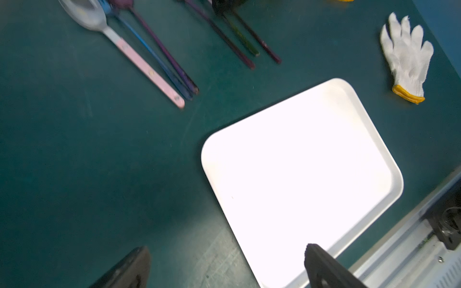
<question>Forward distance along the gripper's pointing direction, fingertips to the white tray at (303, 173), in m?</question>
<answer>0.149 meters</answer>
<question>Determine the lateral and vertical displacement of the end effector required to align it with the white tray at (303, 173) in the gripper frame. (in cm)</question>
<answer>Right: 11.8 centimeters / down: 5.1 centimeters</answer>
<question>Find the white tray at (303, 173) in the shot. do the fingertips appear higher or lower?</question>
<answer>Lower</answer>
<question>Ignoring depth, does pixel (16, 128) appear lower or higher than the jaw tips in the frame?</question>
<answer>Higher</answer>
